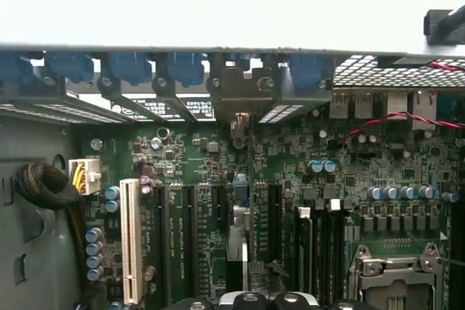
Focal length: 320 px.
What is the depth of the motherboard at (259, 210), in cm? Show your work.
Real size: about 27.4 cm
Opposite edges: (86, 209), (450, 213)
Size in pixels = sqrt((450 - 86)^2 + (213 - 209)^2) = 364 px
Depth = focal length * real size / size in pixels = 320 * 27.4 / 364 = 24.1 cm
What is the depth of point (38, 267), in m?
0.186
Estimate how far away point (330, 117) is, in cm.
23.4
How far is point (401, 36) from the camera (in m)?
0.085
